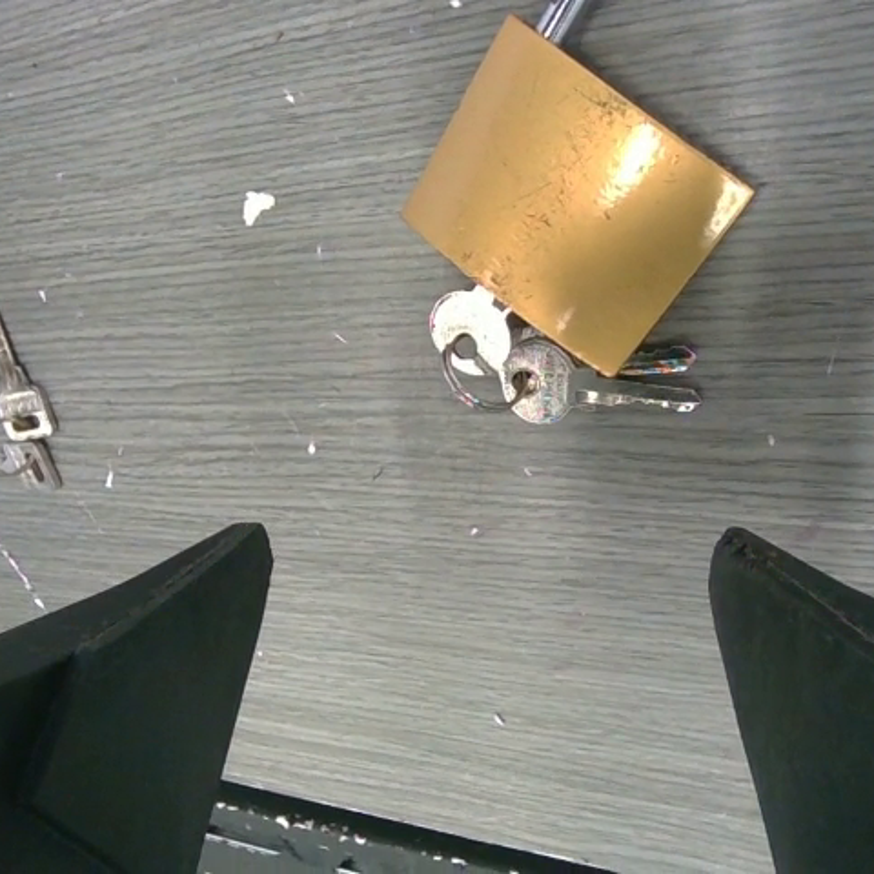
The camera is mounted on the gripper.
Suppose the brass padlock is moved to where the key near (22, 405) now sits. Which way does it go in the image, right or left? left
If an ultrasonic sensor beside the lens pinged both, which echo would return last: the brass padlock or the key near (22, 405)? the key
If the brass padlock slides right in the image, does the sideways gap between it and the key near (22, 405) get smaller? no
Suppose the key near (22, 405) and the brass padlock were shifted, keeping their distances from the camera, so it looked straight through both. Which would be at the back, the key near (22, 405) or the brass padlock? the key
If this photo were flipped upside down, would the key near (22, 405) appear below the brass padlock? no
